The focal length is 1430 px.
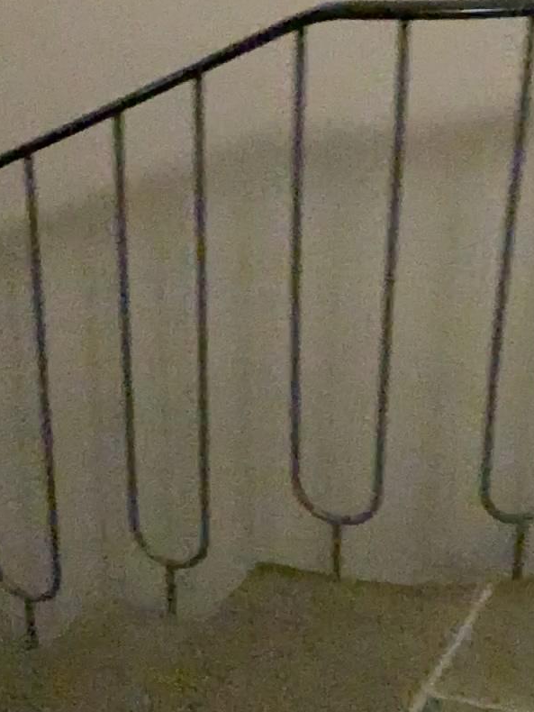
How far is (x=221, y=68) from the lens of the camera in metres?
2.35

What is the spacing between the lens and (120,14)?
2465mm

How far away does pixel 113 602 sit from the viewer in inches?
107

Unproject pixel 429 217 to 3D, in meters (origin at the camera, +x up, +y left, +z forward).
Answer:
(0.23, -0.28, 2.42)

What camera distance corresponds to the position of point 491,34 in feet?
7.51

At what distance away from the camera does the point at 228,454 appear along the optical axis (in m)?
2.59

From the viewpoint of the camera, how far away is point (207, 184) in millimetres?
2363

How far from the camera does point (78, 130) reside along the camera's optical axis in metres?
2.39

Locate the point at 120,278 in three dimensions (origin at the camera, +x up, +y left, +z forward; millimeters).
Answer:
(129, 244, 2403)

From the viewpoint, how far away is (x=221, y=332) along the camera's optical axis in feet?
8.34

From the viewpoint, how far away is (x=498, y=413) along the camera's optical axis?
7.81ft
